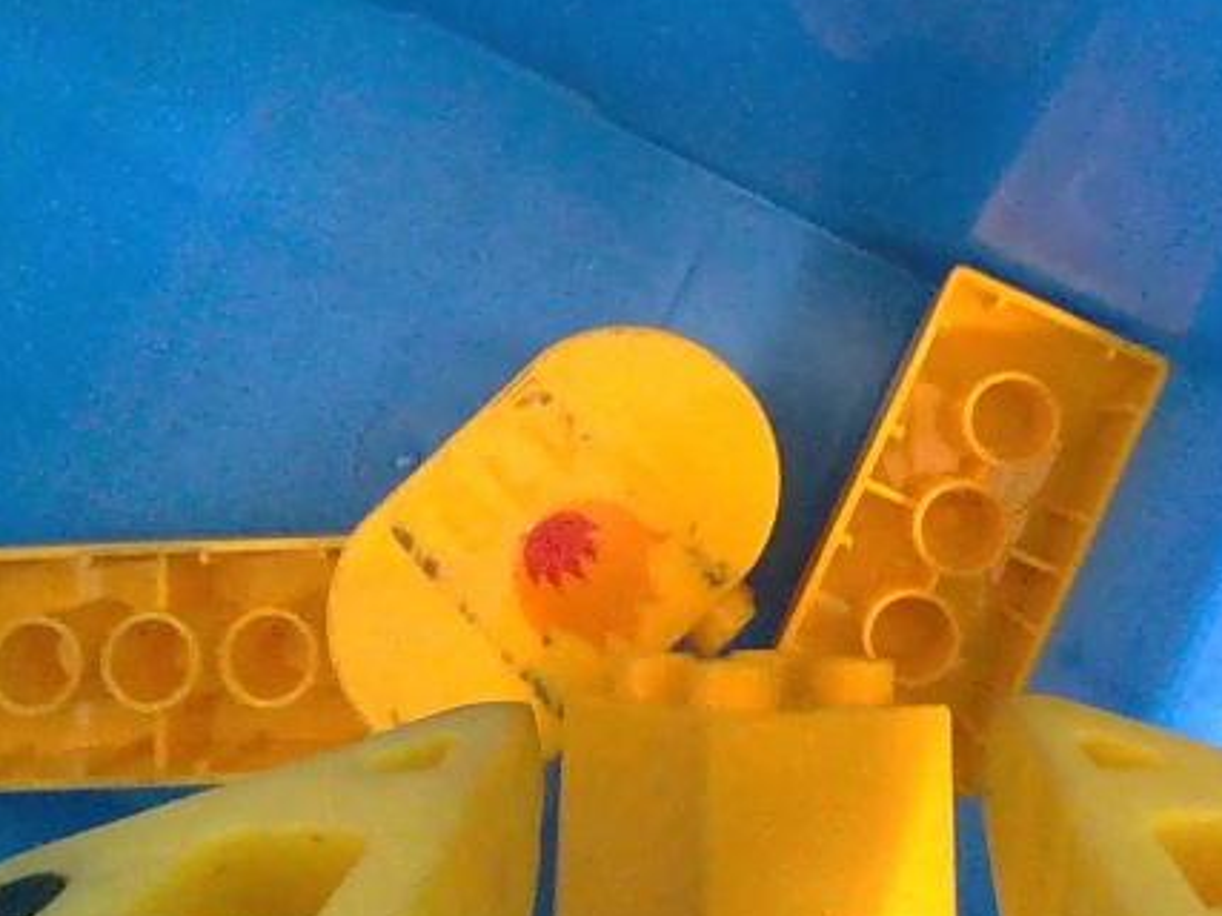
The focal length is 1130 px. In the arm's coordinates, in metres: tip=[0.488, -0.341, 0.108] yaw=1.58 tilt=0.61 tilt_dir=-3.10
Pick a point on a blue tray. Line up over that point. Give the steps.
Blue tray: at (485, 7)
Spot straight below the gripper: (763, 734)
Gap right in the picture: about -0.040 m
Gap up in the picture: about 0.091 m
Picture right, in the arm's axes = (cos(yaw), sin(yaw)) = (cos(1.58), sin(1.58)) = (-0.009, 1.000)
Picture up, in the arm's axes = (-sin(yaw), cos(yaw)) = (-1.000, -0.009)
Move = gap right * picture right + gap up * picture up = -0.040 * (-0.009, 1.000) + 0.091 * (-1.000, -0.009) = (-0.091, -0.041) m
New position = tip + move = (0.488, -0.341) + (-0.091, -0.041) = (0.397, -0.382) m
Distance to move = sqrt((-0.091)^2 + (-0.041)^2) = 0.100 m
Lined up to begin with (within 0.02 m)? 0.100 >= 0.02, so no
